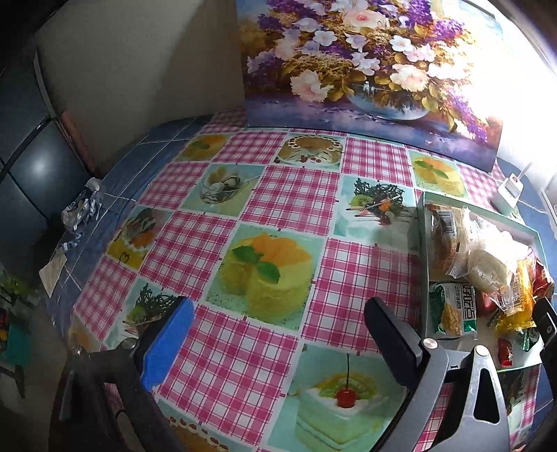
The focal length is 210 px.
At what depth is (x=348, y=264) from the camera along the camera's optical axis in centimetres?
23.4

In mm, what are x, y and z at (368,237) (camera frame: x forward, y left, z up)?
(250, -113, 1)

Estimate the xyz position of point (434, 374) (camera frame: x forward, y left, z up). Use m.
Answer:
(0.045, -0.052, -0.045)

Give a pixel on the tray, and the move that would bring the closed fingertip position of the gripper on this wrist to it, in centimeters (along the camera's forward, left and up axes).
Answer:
[422,243], offset (8.6, -17.6, 2.9)

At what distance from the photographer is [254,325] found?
211mm

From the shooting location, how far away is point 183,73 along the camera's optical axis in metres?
0.464

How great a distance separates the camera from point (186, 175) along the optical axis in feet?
1.262

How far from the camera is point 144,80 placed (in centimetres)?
49.9

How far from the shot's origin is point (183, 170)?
1.304 feet

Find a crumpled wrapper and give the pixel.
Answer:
(82, 209)

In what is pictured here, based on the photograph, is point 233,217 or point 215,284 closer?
point 215,284

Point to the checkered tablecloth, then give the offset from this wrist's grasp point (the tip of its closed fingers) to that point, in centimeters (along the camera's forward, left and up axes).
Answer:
[279, 195], offset (18.1, -0.2, 10.0)

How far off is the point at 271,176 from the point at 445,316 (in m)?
0.312

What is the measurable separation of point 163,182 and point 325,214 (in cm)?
33.2

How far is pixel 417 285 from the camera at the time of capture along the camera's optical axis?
0.204 metres

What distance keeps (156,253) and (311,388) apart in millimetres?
275

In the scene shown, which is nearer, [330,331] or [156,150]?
[330,331]

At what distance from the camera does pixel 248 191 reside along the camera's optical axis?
1.073 feet

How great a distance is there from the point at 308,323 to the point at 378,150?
0.332 metres

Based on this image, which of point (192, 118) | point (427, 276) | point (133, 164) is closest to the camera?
point (427, 276)
